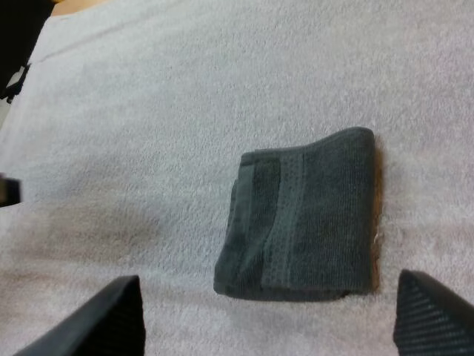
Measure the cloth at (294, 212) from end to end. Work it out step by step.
Real size ~ 13.6 cm
Endpoints: (292, 299), (297, 147)
Apparent size = sqrt((297 - 292)**2 + (299 - 147)**2) = 152 px
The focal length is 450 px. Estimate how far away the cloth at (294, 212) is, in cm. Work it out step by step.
Distance from the camera = focal length * real size / apparent size = 450 * 13.6 / 152 = 40.3 cm
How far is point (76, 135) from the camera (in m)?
0.675
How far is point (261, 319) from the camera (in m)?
0.391
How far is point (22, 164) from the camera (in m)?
0.720
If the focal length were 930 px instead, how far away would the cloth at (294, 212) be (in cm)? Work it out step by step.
Distance from the camera = focal length * real size / apparent size = 930 * 13.6 / 152 = 83.2 cm
